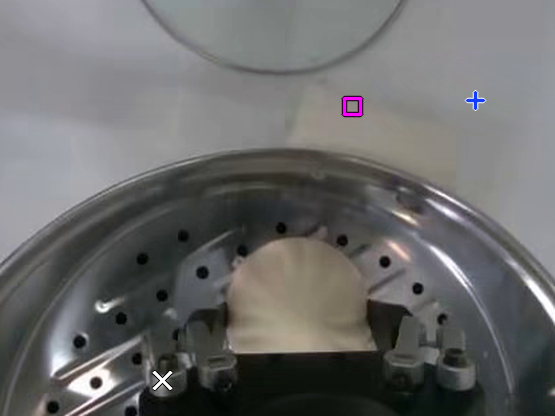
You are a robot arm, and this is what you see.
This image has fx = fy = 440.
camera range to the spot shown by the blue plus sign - 420 mm
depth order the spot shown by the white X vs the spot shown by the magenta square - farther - the spot shown by the magenta square
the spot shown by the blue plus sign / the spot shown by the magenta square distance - 121 mm
